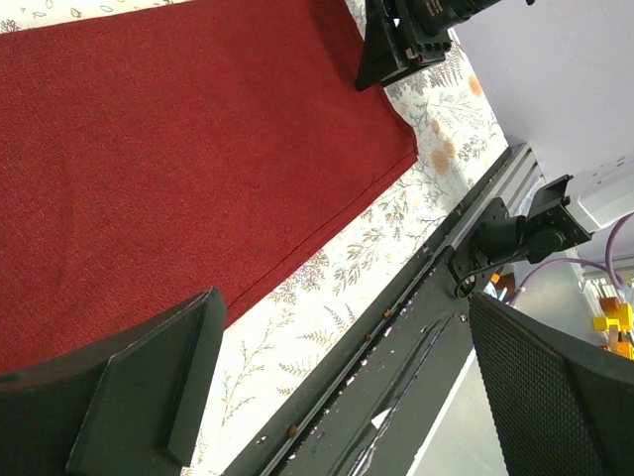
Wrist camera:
Query: How much deeper does the point at (x=225, y=141) sit in the image than the point at (x=488, y=377) in meters? Answer in JSON.
Result: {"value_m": 0.257}
Query: How much deeper does the point at (x=619, y=249) sit in the image than the point at (x=481, y=320) in meters? Answer in JSON.
Result: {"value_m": 0.661}
Query: How much deeper does the point at (x=5, y=369) sit in the image than the point at (x=516, y=411) in meters? Answer in JSON.
Result: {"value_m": 0.155}
Query: What's the depth of the point at (x=581, y=333) in this frame in meters? Answer in JSON.
Result: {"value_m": 0.765}
Query: How far is the point at (x=481, y=320) from the point at (x=619, y=249) in meters? Answer in JSON.
Result: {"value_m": 0.857}
Query: how far apart the point at (x=516, y=411) and the point at (x=5, y=369)
I need it in meters. Answer in JSON.
Result: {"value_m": 0.278}
Query: For the log: distance between the point at (x=488, y=377) and the point at (x=581, y=333) in meters? Answer in JSON.
Result: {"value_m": 0.796}
